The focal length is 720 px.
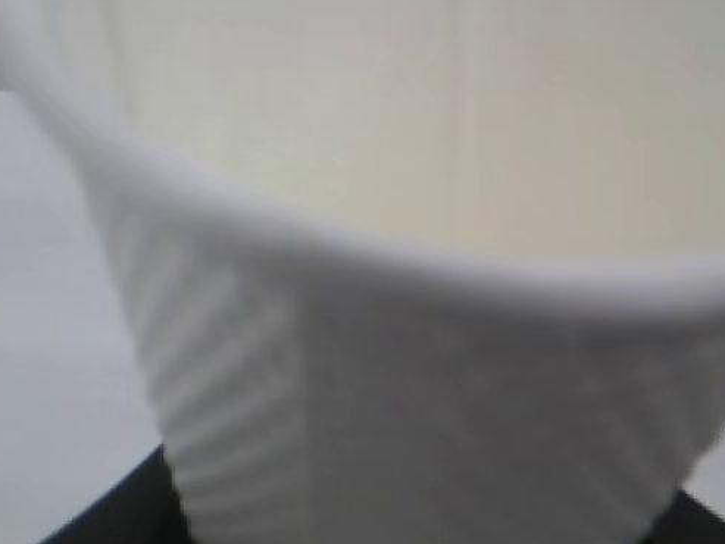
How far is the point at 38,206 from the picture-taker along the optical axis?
49.5cm

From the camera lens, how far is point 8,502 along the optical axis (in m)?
0.296

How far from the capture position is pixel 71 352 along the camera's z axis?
374 mm

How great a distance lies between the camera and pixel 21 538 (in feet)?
0.927

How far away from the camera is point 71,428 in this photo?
0.330 metres

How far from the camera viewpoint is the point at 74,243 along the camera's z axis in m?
0.460

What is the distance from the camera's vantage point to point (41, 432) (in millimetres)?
328

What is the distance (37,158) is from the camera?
554 millimetres

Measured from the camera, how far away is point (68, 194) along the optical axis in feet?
1.680
